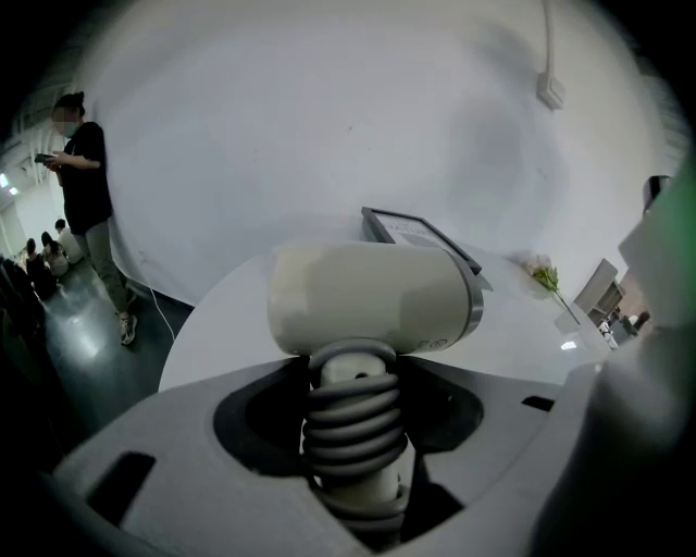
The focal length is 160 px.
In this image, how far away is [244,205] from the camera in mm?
443

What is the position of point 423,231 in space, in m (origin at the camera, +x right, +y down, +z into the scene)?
(0.146, -0.088, 0.300)

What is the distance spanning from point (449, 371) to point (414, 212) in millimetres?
430

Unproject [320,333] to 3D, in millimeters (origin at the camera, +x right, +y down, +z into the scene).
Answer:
(-15, 30, 81)

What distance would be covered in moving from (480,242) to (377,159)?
39.9 centimetres

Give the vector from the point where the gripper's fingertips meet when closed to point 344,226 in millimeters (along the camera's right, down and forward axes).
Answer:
(-22, -194, 345)

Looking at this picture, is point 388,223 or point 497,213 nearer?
point 388,223

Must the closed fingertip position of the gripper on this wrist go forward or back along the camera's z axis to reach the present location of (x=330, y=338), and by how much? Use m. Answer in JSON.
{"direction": "back", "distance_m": 0.028}

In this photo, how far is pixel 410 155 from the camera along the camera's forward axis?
1.094 feet

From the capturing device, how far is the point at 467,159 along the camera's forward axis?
0.31 metres

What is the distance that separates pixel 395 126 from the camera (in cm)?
29.9

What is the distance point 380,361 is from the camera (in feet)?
0.27

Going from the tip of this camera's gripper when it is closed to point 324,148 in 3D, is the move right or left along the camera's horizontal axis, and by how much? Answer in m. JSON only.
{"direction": "left", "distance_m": 0.069}

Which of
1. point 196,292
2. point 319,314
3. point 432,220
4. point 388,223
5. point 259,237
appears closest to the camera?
point 319,314

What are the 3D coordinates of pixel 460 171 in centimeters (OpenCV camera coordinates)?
(28.9, -27.3, 33.4)

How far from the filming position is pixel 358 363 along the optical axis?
7.9 centimetres

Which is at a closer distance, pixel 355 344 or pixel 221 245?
pixel 355 344

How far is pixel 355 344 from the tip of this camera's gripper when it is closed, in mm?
35

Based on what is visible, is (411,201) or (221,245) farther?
(221,245)

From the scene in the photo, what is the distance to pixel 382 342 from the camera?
83 millimetres

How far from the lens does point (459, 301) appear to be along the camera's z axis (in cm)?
8.1

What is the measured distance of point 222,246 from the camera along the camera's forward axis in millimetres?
538

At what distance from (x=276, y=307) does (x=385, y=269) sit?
0.197ft

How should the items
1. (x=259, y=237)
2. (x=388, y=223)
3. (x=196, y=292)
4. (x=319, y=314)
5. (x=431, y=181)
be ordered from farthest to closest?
(x=196, y=292) → (x=259, y=237) → (x=431, y=181) → (x=388, y=223) → (x=319, y=314)

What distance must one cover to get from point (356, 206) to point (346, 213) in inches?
1.34

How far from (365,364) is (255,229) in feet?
1.83

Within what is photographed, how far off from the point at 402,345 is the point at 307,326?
0.178 feet
